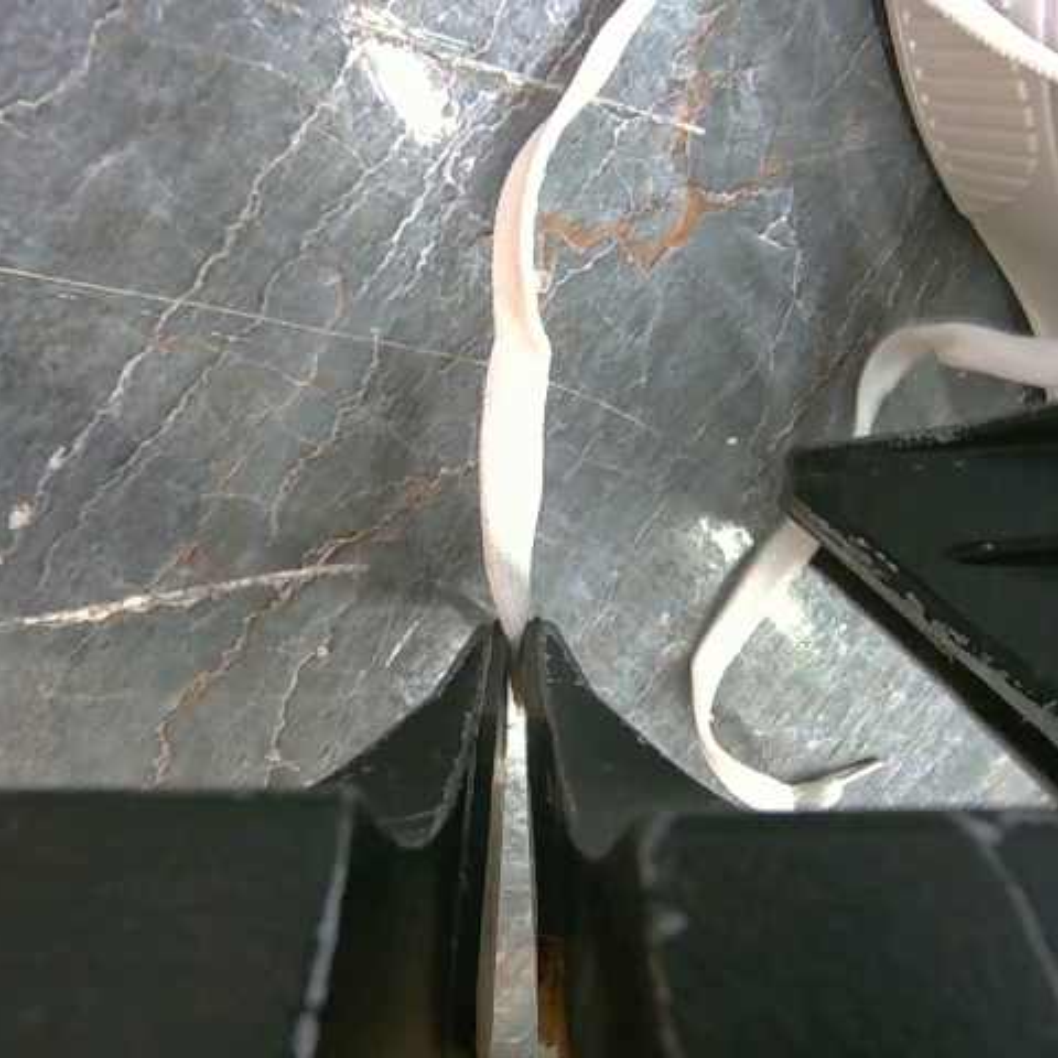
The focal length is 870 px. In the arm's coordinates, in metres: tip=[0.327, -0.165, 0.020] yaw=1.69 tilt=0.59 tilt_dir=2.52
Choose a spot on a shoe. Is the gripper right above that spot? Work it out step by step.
Shoe: pixel (1008, 104)
Spot straight below the gripper: (514, 640)
Gap right in the picture ≈ 0.079 m
Gap up in the picture ≈ 0.083 m
Picture right, in the arm's axes = (cos(yaw), sin(yaw)) = (cos(1.69), sin(1.69)) = (-0.119, 0.993)
Picture up, in the arm's axes = (-sin(yaw), cos(yaw)) = (-0.993, -0.119)
Move = gap right × picture right + gap up × picture up = 0.079 × (-0.119, 0.993) + 0.083 × (-0.993, -0.119) = (-0.092, 0.069) m
Target = tip + move = (0.327, -0.165) + (-0.092, 0.069) = (0.235, -0.096) m
Length of the move = √((-0.092)² + 0.069²) = 0.115 m
Lined up (within 0.02 m)? 0.115 ≥ 0.02, so no
